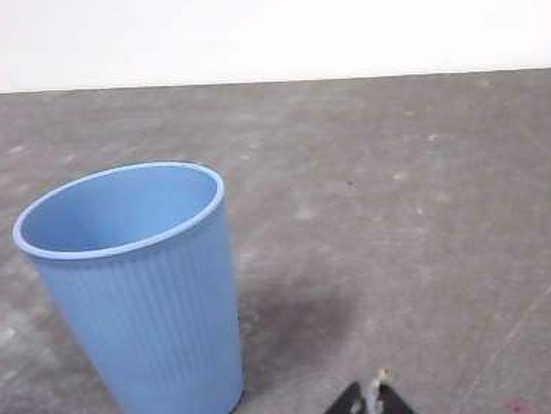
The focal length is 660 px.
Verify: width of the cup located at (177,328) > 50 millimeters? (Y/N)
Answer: Y
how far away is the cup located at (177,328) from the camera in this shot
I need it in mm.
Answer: 265 millimeters
